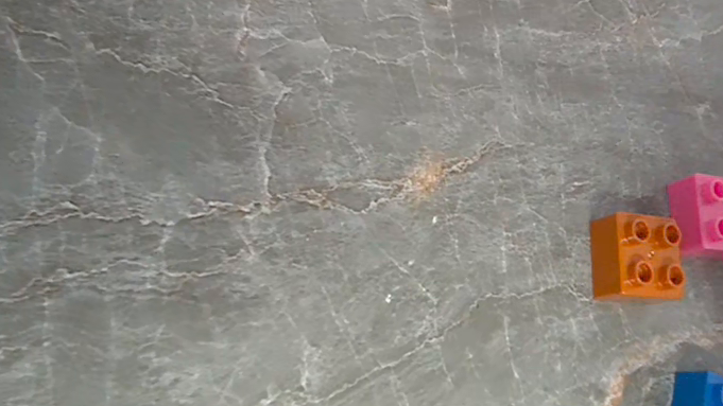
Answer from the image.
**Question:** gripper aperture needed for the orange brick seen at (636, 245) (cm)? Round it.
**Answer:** Around 4 centimetres across.

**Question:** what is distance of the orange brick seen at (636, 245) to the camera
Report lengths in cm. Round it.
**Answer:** Around 30 centimetres.

